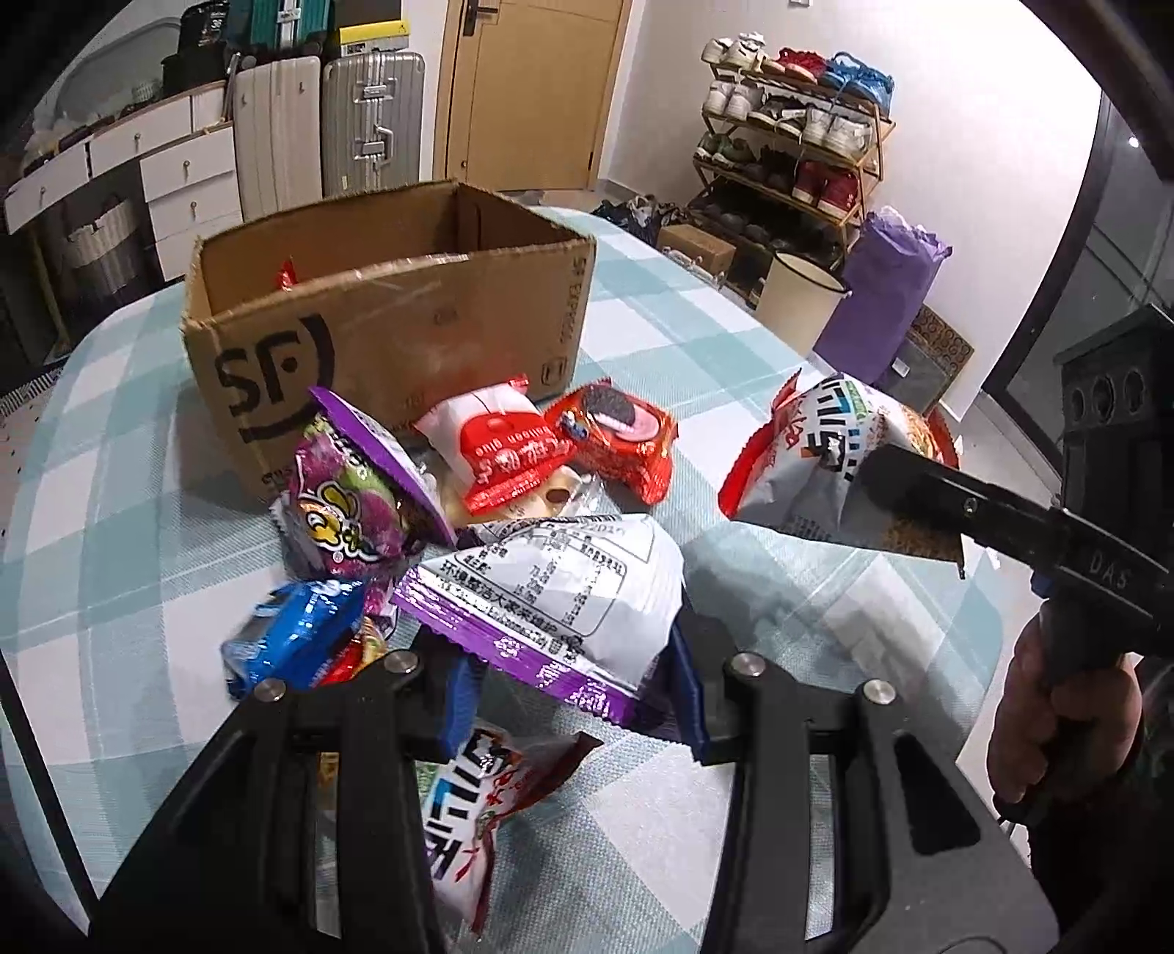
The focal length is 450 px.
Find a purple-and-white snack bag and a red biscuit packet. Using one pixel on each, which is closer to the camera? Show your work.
Purple-and-white snack bag: pixel (558, 588), depth ≈ 8.4 cm
Red biscuit packet: pixel (624, 441), depth ≈ 23.1 cm
Compare the depths: 8.4 < 23.1
Answer: purple-and-white snack bag
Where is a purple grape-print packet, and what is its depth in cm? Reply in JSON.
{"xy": [353, 507], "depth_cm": 15.3}
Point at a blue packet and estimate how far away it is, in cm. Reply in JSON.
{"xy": [294, 639], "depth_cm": 11.7}
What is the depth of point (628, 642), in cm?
8.4
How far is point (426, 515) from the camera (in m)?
0.159
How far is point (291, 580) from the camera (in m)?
0.183
